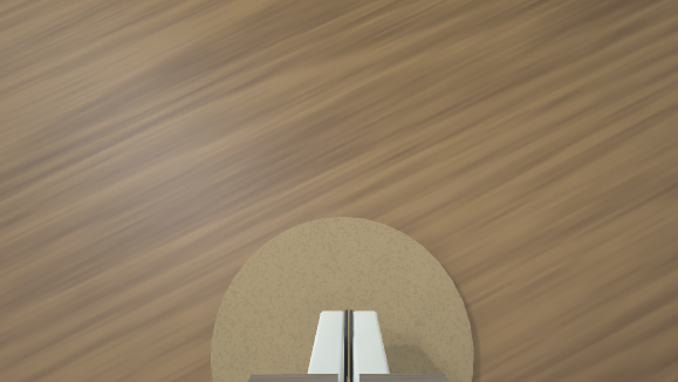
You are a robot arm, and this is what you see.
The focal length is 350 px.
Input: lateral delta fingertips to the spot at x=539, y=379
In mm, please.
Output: With respect to the gripper tips, the lateral displacement of the spot at x=539, y=379 is 73 millimeters to the right.
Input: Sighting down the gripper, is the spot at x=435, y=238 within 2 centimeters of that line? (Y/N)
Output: N
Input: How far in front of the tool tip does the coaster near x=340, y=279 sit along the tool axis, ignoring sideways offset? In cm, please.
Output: In the pointing direction, the distance still to close between the jaws and the coaster near x=340, y=279 is 2.2 centimeters.
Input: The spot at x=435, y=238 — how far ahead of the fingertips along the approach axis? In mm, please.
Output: Depth-wise, along the approach, the spot at x=435, y=238 lies in front of the fingers by 29 millimeters.
